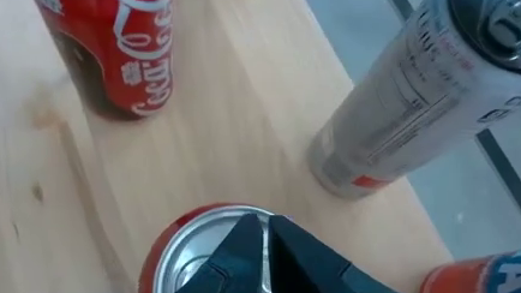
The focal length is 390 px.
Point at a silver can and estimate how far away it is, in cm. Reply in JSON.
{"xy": [449, 76], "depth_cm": 13.7}
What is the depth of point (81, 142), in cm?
41.1
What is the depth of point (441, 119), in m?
0.15
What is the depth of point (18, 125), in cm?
40.8
